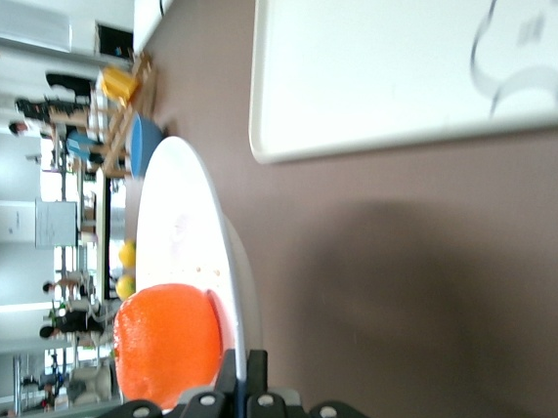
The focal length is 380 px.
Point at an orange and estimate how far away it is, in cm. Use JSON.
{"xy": [167, 332], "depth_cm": 19.9}
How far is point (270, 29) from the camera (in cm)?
38.8
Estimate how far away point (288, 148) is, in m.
0.356
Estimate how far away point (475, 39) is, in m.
0.195
